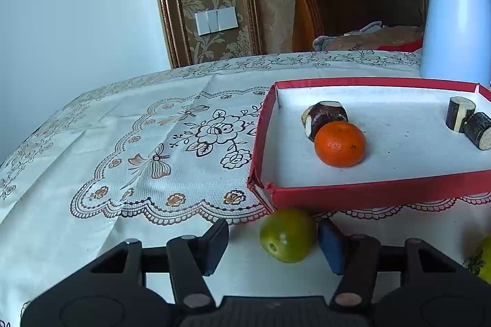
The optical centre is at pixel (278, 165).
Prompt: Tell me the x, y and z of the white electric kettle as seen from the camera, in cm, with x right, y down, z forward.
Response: (31.4, -18.9, 32.2)

